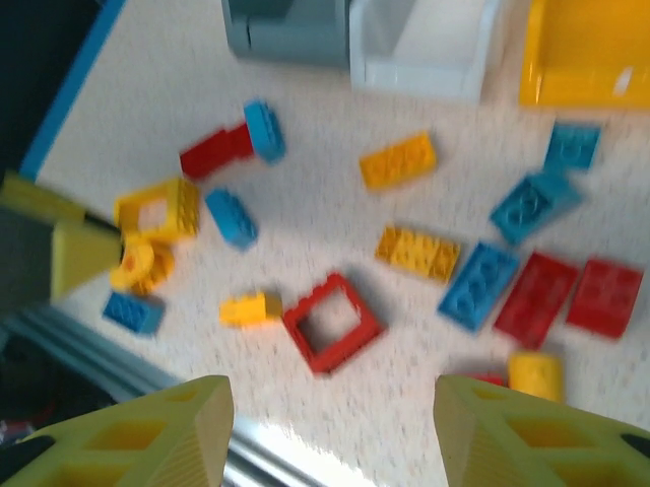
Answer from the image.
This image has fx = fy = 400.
**Width of the scattered legos please. Report lengths in m.**
Somewhere near 0.033 m.

**The length of the scattered legos is what, in m?**
0.063 m.

**Tell me how far into the scene the scattered legos sits, measured from the camera. Report lengths in m.**
Roughly 0.314 m from the viewpoint.

